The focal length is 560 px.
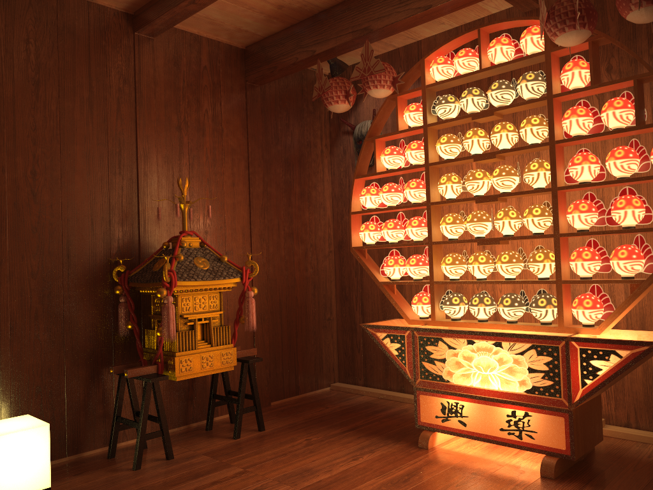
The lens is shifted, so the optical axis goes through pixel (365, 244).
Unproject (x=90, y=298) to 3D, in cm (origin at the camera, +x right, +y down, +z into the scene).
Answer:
(-152, 29, 312)

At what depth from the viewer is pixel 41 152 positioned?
117 inches

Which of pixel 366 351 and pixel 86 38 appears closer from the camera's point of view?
pixel 86 38

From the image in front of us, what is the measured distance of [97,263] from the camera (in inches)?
124

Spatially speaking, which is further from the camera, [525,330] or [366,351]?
[366,351]

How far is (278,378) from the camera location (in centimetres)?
406

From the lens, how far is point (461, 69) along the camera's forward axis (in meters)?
3.03

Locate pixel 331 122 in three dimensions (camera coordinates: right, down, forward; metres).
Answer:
(-0.28, -0.99, 4.56)

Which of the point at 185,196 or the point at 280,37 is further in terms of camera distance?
the point at 280,37

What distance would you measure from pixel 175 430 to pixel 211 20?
2549mm

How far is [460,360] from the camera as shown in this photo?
288 cm

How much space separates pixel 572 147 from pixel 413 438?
1881 mm

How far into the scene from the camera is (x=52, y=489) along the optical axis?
2581 mm

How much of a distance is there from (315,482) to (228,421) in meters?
1.26

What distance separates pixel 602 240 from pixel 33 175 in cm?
307

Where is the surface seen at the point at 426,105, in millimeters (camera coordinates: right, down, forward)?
(343, -784, 3170)

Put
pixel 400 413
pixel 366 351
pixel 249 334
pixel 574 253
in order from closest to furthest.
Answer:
1. pixel 574 253
2. pixel 400 413
3. pixel 249 334
4. pixel 366 351

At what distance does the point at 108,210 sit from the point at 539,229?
93.0 inches

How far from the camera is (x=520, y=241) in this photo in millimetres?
3467

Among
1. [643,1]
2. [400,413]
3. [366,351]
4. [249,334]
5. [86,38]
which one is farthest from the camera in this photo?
[366,351]

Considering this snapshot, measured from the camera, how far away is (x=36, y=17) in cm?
298

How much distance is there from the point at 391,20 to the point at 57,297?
2331 mm

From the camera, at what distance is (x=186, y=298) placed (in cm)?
305
